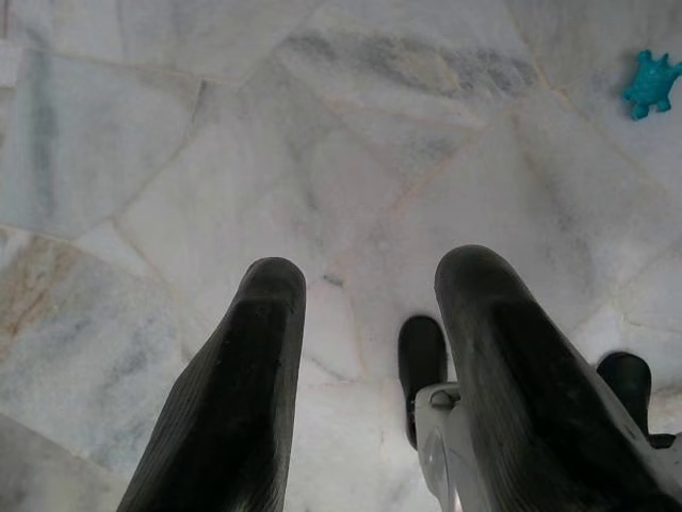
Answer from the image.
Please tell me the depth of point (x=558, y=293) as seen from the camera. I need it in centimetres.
~61.5 cm
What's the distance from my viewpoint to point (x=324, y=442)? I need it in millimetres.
~647 mm
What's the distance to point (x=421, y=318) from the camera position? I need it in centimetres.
~63.0 cm
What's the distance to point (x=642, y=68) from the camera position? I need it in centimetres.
~59.0 cm
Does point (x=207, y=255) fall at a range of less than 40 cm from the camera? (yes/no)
No
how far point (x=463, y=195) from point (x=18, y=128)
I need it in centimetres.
~73.8 cm
